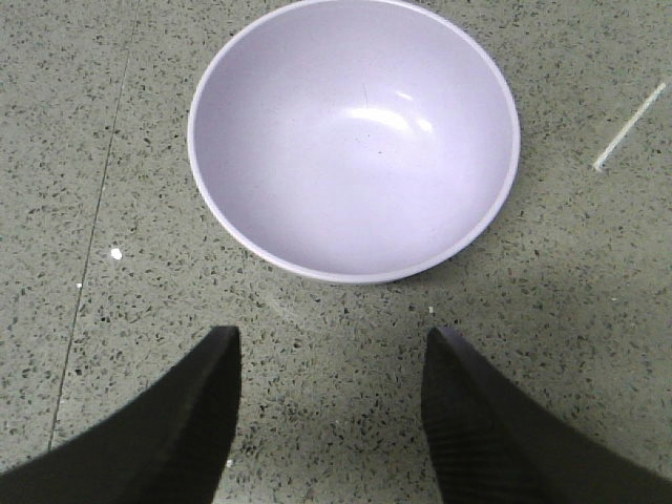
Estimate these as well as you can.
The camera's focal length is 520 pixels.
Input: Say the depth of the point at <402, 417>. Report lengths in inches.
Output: 8.9 in.
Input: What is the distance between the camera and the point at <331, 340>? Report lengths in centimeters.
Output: 23.7 cm.
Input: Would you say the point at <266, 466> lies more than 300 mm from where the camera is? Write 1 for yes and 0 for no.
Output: 0
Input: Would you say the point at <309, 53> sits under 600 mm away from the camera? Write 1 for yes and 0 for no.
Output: 1
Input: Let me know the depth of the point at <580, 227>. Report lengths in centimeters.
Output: 25.8 cm.
